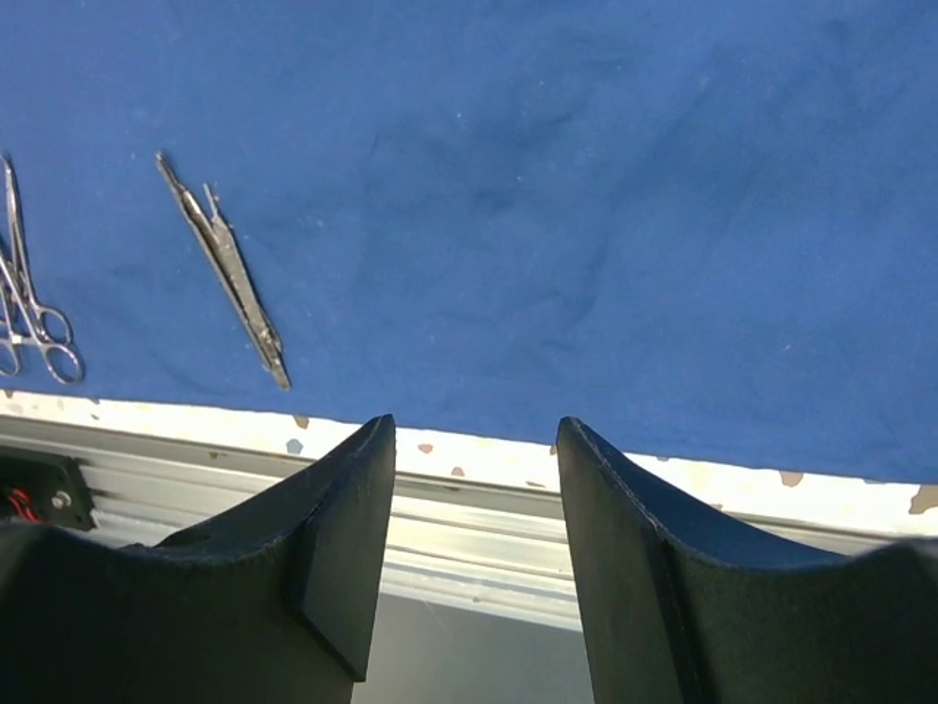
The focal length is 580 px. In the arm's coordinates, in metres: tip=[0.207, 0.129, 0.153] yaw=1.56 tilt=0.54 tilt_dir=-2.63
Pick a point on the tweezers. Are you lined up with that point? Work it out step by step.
Tweezers: at (226, 272)
Going straight down, the gripper lands at: (562, 284)
Gap right in the picture ≈ -0.185 m
Gap up in the picture ≈ -0.007 m, ignoring height (the point only appears above the landing spot because of the viewpoint)
Picture right, in the arm's axes = (cos(yaw), sin(yaw)) = (cos(1.56), sin(1.56)) = (0.011, 1.000)
Picture up, in the arm's axes = (-sin(yaw), cos(yaw)) = (-1.000, 0.011)
Move = gap right × picture right + gap up × picture up = -0.185 × (0.011, 1.000) + (-0.007) × (-1.000, 0.011) = (0.005, -0.185) m
Goal = tip + move = (0.207, 0.129) + (0.005, -0.185) = (0.212, -0.056) m
Length of the move = √(0.005² + (-0.185)²) = 0.185 m
Lined up (within 0.02 m)? 0.185 ≥ 0.02, so no
